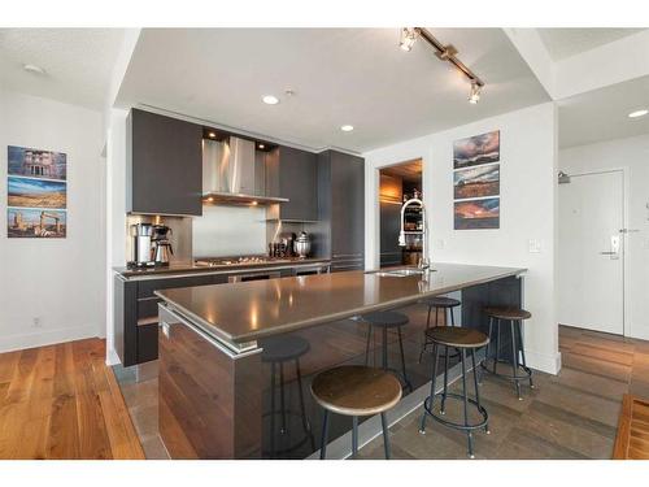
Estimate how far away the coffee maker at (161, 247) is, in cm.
294.7
